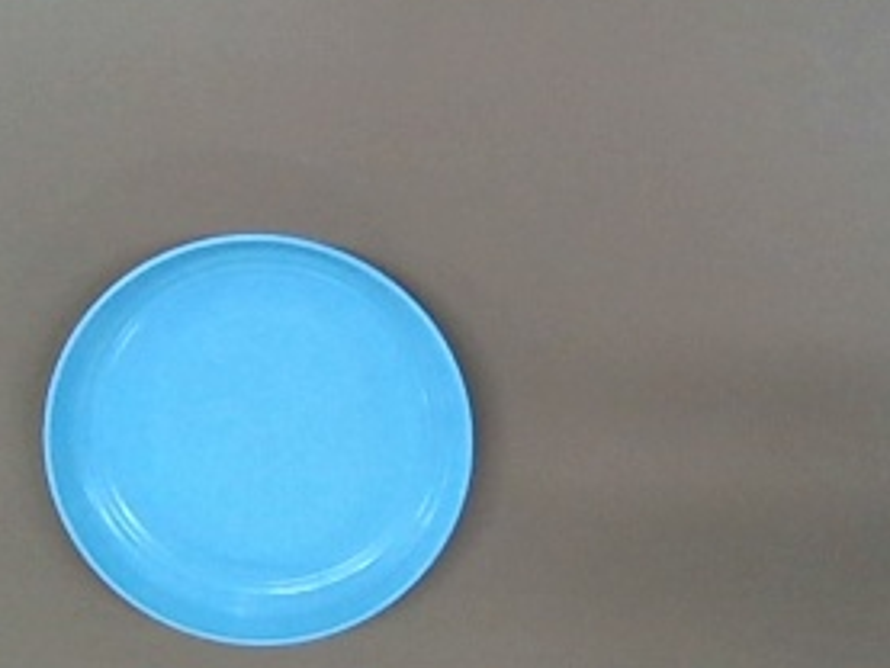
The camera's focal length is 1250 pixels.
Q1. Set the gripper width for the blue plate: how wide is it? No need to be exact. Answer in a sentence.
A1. The true width of the blue plate is 199 millimeters.

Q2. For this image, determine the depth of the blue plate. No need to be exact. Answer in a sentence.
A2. The z-distance from the camera to the blue plate is 596 millimeters.

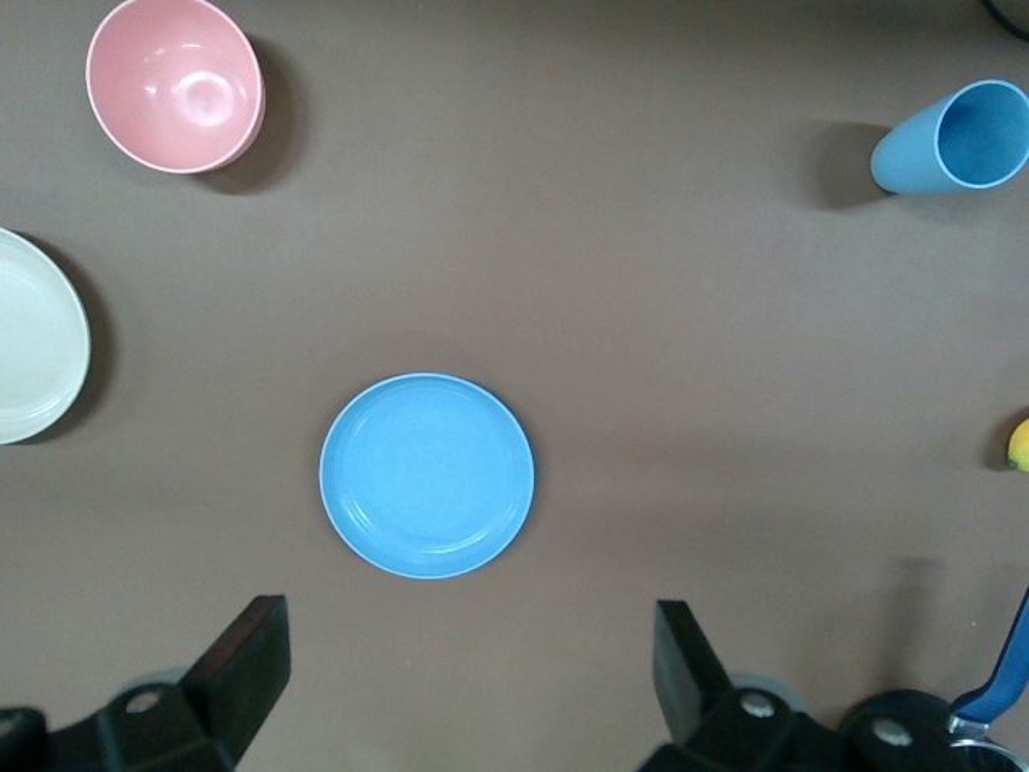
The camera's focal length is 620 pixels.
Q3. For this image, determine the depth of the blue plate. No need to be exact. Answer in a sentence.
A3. The z-distance from the camera to the blue plate is 599 millimeters.

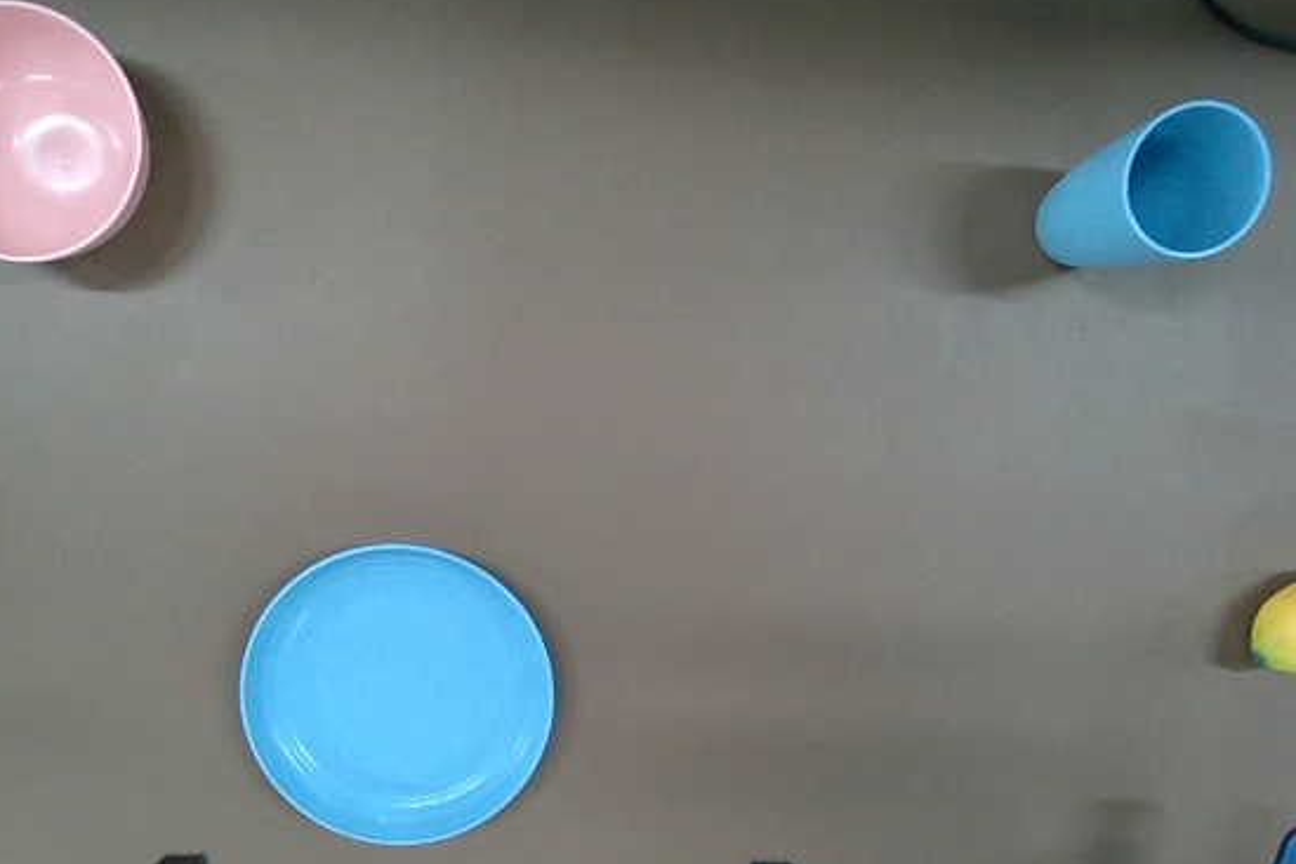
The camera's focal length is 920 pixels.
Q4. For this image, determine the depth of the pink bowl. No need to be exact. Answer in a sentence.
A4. The z-distance from the camera to the pink bowl is 524 millimeters.

